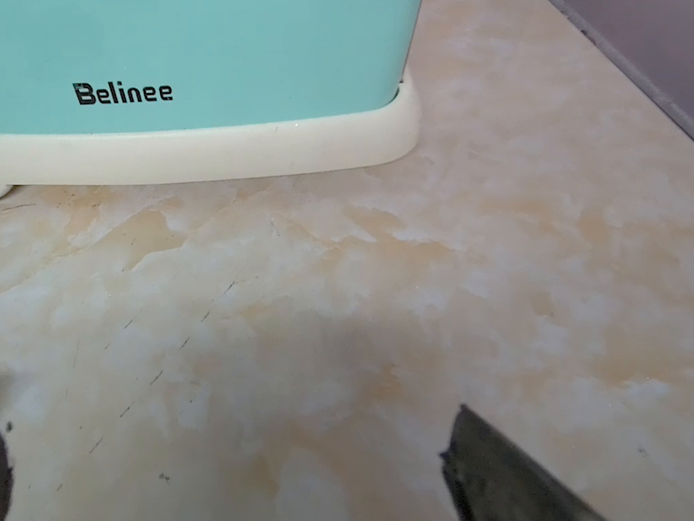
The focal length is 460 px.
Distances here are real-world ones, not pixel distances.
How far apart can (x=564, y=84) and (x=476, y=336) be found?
0.612 feet

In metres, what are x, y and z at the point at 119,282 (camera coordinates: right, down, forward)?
(-0.105, 0.010, 0.195)

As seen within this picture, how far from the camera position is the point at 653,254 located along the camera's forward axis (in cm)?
24.9

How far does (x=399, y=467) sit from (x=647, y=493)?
0.079m

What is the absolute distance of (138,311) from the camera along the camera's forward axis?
19.0 cm

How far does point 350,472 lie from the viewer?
0.175 metres

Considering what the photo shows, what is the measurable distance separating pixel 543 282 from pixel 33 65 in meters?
0.239

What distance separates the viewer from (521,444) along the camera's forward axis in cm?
19.2

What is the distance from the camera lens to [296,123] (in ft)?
0.694

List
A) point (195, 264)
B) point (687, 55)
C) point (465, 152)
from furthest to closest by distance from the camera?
point (687, 55) > point (465, 152) > point (195, 264)

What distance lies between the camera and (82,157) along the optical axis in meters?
0.194

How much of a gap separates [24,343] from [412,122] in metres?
0.203

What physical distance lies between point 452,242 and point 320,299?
0.070 meters

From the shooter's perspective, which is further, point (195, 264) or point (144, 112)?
point (195, 264)

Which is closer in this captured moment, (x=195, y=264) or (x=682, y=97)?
(x=195, y=264)

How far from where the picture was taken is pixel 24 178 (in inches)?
7.66

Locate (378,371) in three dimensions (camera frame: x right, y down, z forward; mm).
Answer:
(9, 39, 197)

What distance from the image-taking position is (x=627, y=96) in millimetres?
317

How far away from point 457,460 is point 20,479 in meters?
0.148

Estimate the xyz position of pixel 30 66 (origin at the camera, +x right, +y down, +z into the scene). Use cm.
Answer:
(-13.3, -7.6, 15.9)

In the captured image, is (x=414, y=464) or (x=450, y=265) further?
(x=450, y=265)

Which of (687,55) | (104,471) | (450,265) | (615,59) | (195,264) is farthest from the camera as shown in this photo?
(615,59)

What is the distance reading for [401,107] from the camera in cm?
22.6
